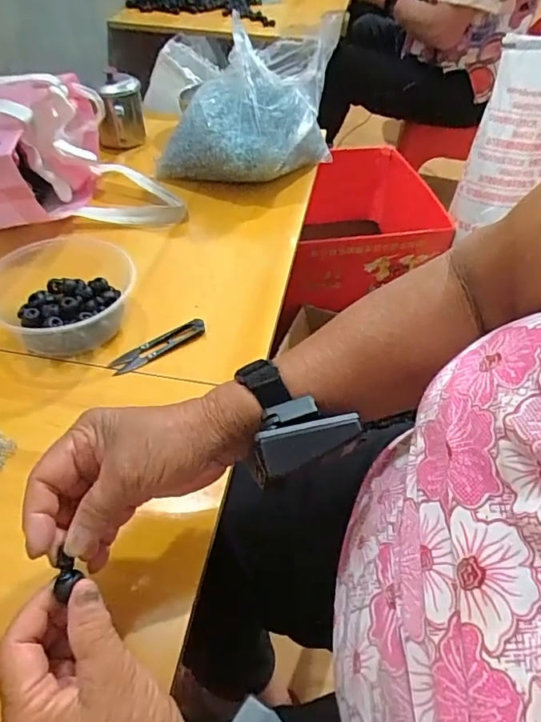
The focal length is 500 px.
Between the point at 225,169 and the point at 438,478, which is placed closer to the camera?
the point at 438,478

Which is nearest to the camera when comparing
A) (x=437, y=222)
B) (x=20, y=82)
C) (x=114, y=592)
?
(x=114, y=592)

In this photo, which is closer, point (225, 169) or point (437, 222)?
point (225, 169)

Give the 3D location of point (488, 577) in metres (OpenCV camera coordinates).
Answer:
(0.085, 0.084, 0.195)

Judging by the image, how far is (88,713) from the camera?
24.5cm

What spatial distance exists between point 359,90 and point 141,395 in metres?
1.18

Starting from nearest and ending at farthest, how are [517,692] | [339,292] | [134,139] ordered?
[517,692] → [134,139] → [339,292]

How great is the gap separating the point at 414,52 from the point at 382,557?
141.4cm

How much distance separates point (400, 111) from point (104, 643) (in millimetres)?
1407

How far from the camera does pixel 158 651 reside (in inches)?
12.89

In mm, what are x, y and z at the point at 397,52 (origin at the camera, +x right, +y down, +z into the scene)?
(337, -819, 1329)

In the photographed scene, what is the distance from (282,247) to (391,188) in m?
0.62

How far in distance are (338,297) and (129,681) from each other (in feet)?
2.65

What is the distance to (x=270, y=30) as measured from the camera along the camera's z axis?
1.23 m

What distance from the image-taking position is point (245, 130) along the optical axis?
680 millimetres

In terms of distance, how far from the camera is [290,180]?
73.5 cm

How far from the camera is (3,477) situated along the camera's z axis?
40.0cm

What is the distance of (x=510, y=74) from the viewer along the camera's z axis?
775mm

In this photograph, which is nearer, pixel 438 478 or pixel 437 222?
pixel 438 478

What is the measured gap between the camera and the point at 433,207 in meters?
1.26

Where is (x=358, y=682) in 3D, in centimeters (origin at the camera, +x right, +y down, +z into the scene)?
(4.9, 17.7, 27.6)

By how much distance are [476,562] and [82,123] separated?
69.2 cm

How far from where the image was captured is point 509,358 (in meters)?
0.22
